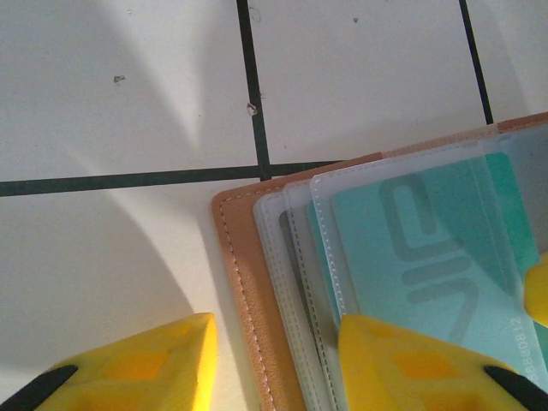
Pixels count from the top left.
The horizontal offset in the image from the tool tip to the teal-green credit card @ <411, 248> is 4 centimetres right.
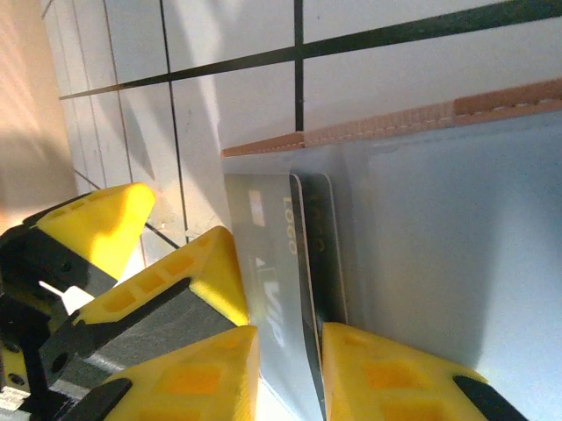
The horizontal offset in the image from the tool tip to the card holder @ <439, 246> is 3 centimetres right.
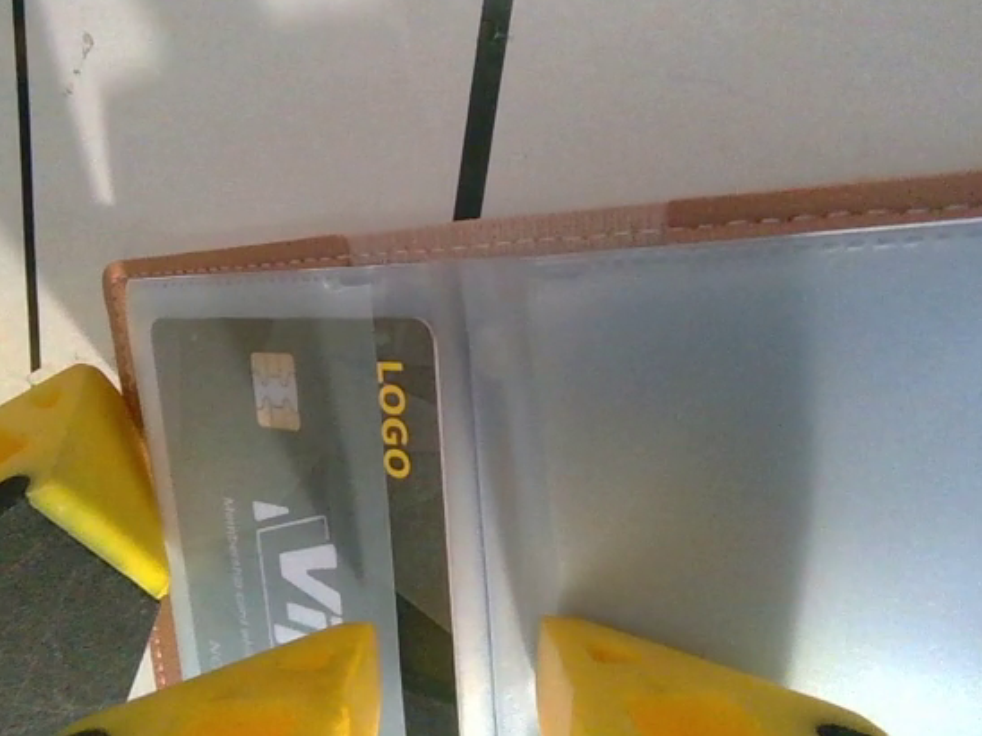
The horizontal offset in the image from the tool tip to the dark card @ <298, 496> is 2 centimetres left.
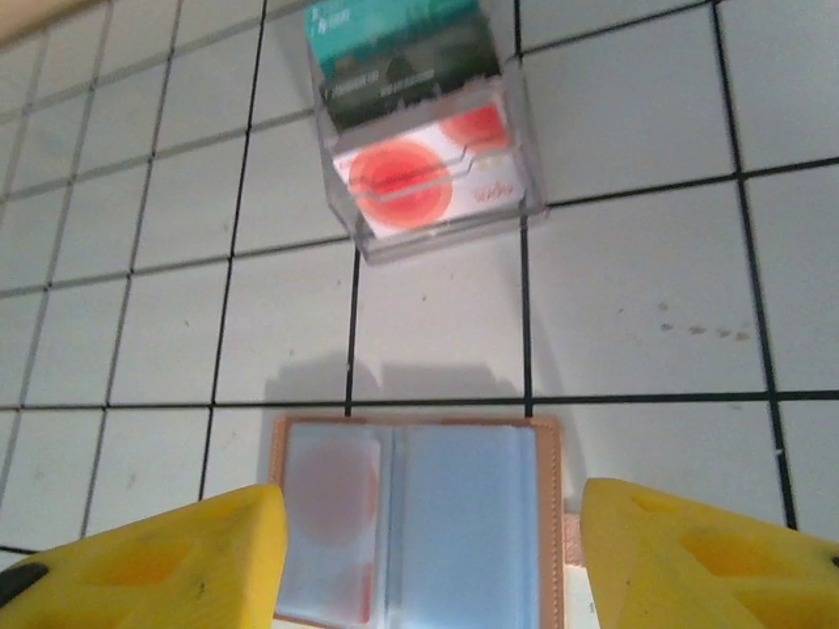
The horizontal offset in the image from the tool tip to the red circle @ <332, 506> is 5 centimetres left.
